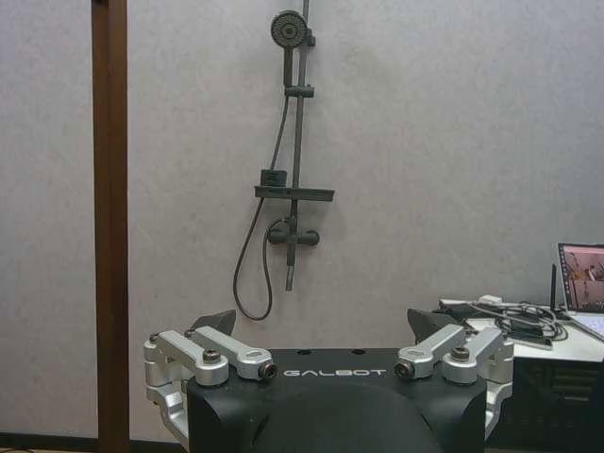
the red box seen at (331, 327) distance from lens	Not visible.
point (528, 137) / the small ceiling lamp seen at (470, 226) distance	No small ceiling lamp in view.
